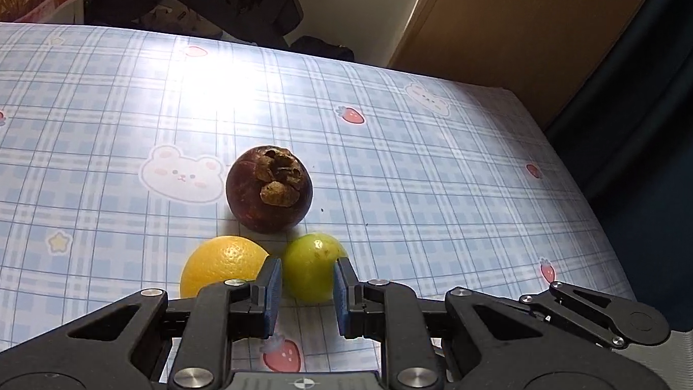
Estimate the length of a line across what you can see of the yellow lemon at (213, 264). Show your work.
Real span ≈ 4.9 cm
Opposite edges: (181, 273), (265, 250)
Apparent span = √((265 − 181)² + (273 − 250)²) = 87 px
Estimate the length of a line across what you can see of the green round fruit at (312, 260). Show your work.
Real span ≈ 4.6 cm
Opposite edges: (298, 301), (322, 233)
Apparent span = √((322 − 298)² + (301 − 233)²) = 72 px
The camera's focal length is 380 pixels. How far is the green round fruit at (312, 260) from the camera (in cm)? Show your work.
Depth = focal length × real span ÷ apparent span = 380 × 4.6 ÷ 72 = 24.3 cm
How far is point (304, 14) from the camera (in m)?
1.250
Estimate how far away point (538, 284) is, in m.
0.323
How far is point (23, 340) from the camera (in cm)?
16.7
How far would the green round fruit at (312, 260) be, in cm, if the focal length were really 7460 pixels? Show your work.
Depth = focal length × real span ÷ apparent span = 7460 × 4.6 ÷ 72 = 476.6 cm
